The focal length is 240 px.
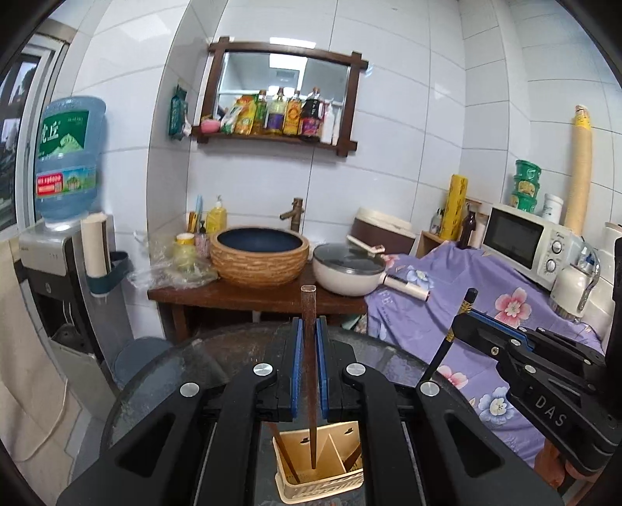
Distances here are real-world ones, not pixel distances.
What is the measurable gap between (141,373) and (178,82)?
0.95m

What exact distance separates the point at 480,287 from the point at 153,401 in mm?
1123

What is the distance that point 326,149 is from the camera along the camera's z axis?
3.420 ft

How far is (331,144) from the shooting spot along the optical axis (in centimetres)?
96.5

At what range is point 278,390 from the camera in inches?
2.85

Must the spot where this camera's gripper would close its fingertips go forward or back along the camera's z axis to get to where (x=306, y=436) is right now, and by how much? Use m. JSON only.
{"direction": "forward", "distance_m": 0.097}

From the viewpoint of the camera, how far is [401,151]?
3.574 feet

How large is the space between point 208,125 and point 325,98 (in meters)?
0.56

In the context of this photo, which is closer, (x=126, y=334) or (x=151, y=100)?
(x=151, y=100)

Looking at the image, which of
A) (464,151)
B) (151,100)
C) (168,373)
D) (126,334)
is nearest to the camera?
(168,373)

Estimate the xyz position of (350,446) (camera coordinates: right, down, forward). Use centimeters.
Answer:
(5.7, 26.3, 26.2)

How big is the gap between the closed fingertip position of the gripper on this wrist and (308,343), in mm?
13

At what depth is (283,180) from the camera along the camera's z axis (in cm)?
106.8

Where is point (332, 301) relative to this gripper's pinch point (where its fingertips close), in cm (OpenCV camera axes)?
(7.7, 10.4, 69.3)

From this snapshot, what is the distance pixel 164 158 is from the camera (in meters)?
0.70

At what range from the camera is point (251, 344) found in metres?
0.56

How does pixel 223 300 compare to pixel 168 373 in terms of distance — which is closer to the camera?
pixel 168 373

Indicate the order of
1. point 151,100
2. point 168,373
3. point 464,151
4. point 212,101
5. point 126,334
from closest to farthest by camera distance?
1. point 168,373
2. point 151,100
3. point 126,334
4. point 212,101
5. point 464,151

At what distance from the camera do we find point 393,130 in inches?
41.04

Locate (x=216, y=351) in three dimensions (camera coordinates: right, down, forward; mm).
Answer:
(-228, 217, 516)

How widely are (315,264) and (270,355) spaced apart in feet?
2.52

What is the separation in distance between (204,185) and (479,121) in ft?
5.04

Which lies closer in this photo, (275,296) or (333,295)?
(275,296)

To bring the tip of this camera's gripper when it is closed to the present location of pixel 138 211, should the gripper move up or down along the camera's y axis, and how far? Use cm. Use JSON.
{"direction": "up", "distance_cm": 20.5}

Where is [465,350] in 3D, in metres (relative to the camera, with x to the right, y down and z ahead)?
(0.544, 0.312, 0.669)

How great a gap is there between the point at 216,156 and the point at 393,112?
909mm

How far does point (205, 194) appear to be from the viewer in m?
1.03
